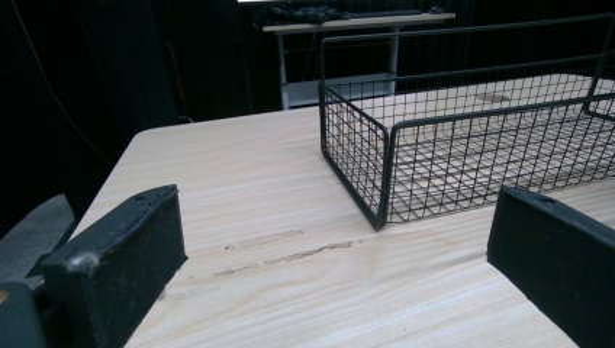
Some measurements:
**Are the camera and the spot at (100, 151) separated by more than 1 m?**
yep

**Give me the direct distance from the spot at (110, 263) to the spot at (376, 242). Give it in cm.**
18.3 cm

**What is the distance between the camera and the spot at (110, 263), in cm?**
5.7 cm

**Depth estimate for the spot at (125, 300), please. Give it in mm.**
61 mm

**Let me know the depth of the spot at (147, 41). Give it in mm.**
1269 mm

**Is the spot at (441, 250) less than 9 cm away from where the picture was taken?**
nope

